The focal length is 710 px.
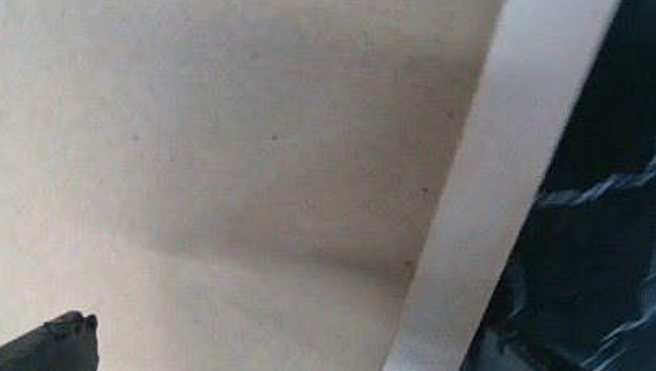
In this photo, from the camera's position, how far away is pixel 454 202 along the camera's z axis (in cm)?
13.9

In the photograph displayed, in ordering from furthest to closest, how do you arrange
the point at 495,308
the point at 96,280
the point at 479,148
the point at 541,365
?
the point at 96,280 > the point at 495,308 > the point at 479,148 > the point at 541,365

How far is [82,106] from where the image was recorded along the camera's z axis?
6.61 inches

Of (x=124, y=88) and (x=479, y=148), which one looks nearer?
(x=479, y=148)

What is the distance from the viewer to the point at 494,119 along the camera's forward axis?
129 mm

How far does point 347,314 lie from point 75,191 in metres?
0.077

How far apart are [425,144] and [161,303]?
8.8 centimetres

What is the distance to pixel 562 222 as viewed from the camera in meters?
0.139

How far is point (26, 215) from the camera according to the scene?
191mm

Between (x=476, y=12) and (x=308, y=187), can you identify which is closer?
(x=476, y=12)

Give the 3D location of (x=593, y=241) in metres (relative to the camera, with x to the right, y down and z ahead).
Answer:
(0.052, 0.011, 0.138)

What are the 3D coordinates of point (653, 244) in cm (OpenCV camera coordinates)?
(6.1, 1.1, 13.4)

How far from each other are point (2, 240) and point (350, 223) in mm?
109

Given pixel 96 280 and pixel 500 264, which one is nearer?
pixel 500 264

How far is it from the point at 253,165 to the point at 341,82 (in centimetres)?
2.9

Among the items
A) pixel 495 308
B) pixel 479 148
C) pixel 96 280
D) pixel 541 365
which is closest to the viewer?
pixel 541 365

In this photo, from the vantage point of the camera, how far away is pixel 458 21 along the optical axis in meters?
0.128

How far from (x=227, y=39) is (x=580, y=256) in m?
0.083

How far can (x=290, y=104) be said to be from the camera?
14.8 cm

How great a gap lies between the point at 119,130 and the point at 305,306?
61 mm

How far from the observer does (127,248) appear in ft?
0.598

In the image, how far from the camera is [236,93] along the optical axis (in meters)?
0.151

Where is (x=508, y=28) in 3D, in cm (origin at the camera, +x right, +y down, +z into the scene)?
(3.0, -2.6, 12.1)
